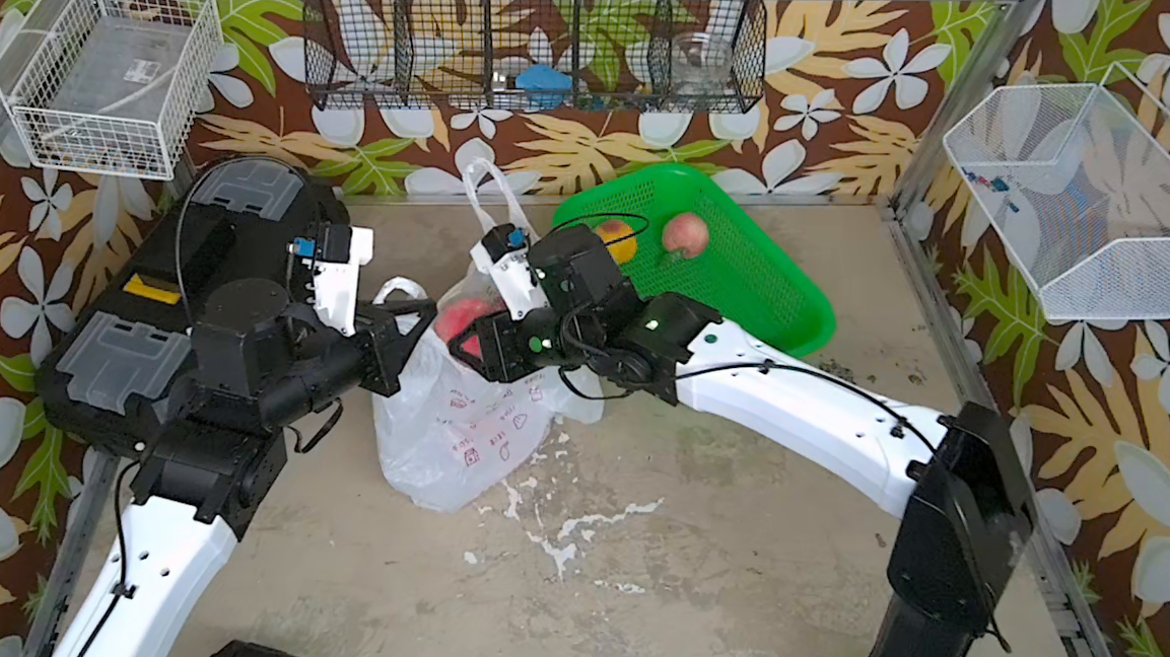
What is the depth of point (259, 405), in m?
0.530
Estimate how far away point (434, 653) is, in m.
0.810
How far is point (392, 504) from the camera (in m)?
0.914
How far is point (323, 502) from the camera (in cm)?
90.9
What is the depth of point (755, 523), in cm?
91.4
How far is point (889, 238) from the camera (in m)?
1.216
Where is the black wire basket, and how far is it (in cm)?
(445, 27), 98.7 cm
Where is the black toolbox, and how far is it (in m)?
(248, 216), 0.969 m
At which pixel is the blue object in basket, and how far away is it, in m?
(544, 86), 0.962 m
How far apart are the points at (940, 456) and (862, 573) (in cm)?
46.7
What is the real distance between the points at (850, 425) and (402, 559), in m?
0.558
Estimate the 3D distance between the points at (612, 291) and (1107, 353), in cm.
62.8
